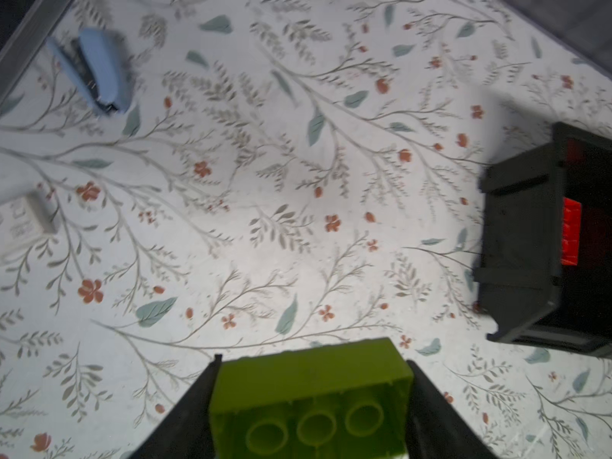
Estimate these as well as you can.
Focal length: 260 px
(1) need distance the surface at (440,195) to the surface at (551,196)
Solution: Roughly 8.8 cm in a straight line.
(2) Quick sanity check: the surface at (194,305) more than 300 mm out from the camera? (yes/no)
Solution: No
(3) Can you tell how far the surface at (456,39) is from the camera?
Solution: Maybe 29.5 cm.
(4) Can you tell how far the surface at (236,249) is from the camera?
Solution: 23.0 cm from the camera.
